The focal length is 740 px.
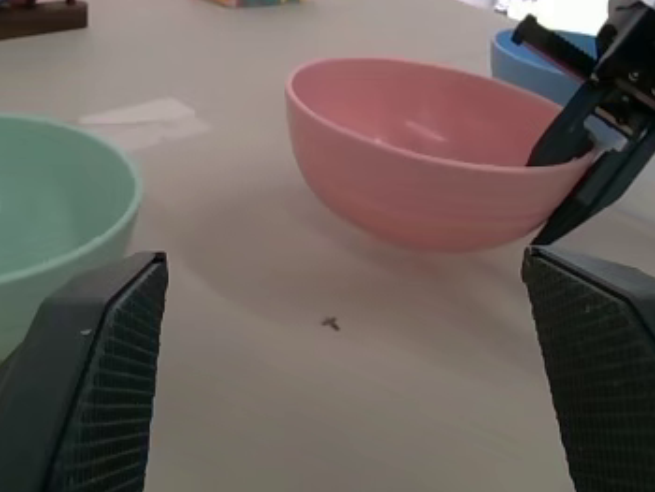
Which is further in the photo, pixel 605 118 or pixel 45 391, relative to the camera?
pixel 605 118

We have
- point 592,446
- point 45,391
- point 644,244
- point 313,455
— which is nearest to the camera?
point 45,391

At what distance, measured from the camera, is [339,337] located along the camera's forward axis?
0.975ft

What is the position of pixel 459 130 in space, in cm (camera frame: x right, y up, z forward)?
(6.7, 6.0, 38.2)

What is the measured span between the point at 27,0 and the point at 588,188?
1.621ft

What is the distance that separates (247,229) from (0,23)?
1.158 ft

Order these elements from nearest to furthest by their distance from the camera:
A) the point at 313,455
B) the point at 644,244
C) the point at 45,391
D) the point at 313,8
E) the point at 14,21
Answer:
the point at 45,391
the point at 313,455
the point at 644,244
the point at 14,21
the point at 313,8

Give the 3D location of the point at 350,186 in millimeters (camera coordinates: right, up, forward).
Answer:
(9, 24, 295)

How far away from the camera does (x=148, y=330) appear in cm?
9.2

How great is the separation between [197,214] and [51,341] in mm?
300

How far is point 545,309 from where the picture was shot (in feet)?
0.334

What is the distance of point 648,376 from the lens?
0.240 ft

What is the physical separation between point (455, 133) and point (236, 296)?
149mm

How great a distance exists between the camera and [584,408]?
0.292 ft

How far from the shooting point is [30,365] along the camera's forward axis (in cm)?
6.9

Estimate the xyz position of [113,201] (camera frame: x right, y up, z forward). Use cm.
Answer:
(-8.6, 1.8, 29.0)

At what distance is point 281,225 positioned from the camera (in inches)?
14.51

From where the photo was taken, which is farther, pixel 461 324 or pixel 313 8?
pixel 313 8

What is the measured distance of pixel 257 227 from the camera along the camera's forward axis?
1.194 ft

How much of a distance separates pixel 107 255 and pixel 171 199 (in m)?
0.131

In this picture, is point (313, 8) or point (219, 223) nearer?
point (219, 223)

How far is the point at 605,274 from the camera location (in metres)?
0.088

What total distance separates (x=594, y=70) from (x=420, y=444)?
0.589ft
